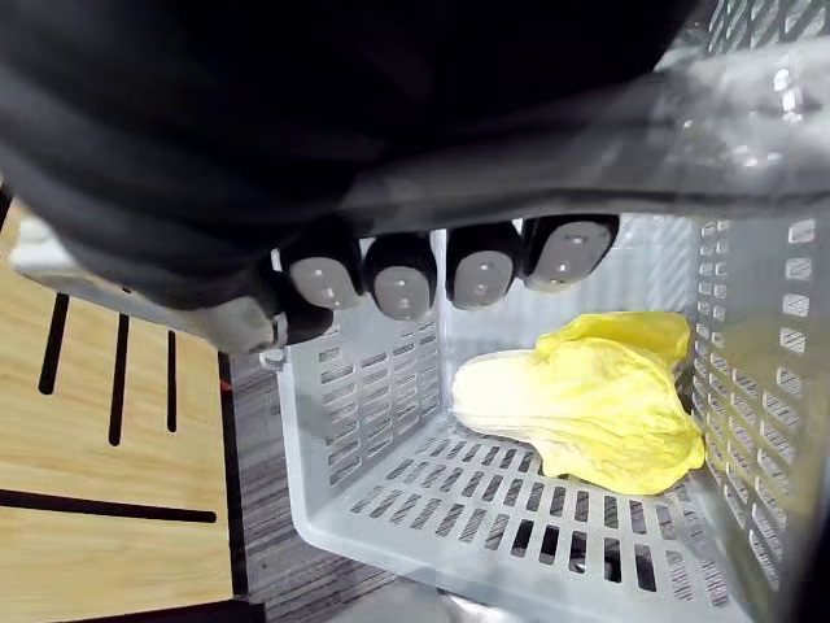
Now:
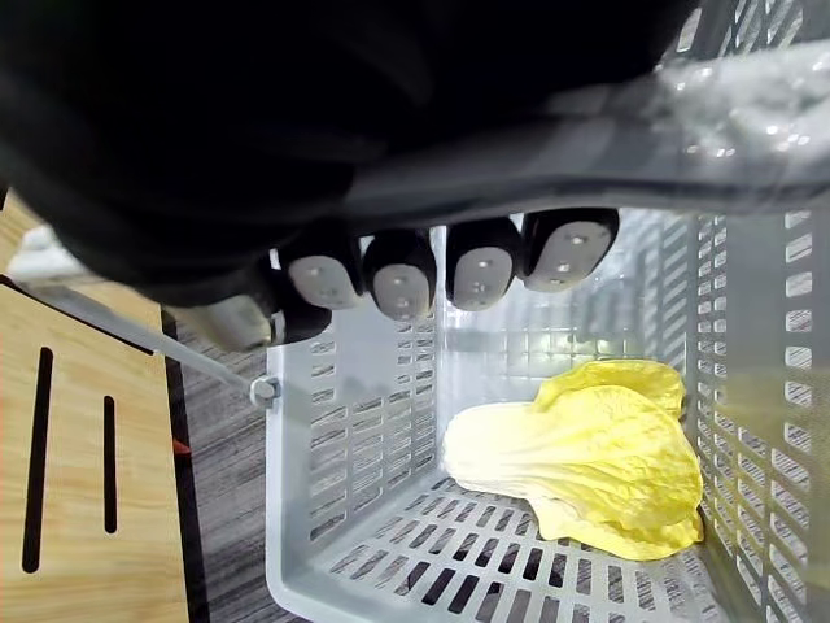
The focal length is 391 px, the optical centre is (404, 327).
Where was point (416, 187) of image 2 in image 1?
on the gripper
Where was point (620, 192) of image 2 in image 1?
on the gripper
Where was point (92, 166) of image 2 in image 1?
on the gripper
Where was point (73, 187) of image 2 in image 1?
on the gripper
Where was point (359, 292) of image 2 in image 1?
on the gripper
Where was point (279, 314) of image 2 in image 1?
on the gripper
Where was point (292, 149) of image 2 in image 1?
on the gripper
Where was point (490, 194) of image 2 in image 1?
on the gripper
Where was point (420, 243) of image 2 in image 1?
on the gripper
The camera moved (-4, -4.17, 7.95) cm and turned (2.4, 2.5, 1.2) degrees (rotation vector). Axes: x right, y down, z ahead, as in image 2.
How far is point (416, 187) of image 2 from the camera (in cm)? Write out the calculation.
Match in image 1: it moves with the camera, so can't triangulate
Estimated depth ≈ 6.3 cm
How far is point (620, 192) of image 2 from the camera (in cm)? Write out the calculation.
Match in image 1: it moves with the camera, so can't triangulate
Estimated depth ≈ 6.2 cm
